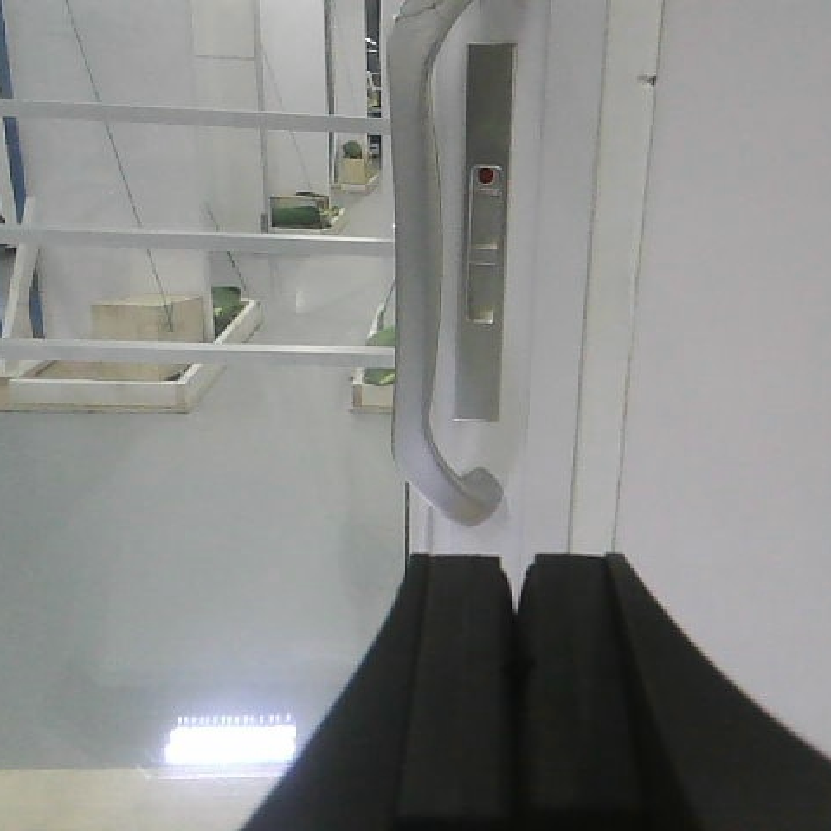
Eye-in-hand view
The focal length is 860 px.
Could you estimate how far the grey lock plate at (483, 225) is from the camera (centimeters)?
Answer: About 49.8 cm.
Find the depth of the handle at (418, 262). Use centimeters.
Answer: About 43.9 cm.
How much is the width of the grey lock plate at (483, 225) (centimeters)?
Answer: About 2.5 cm.
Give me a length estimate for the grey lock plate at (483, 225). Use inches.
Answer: About 8.6 in.
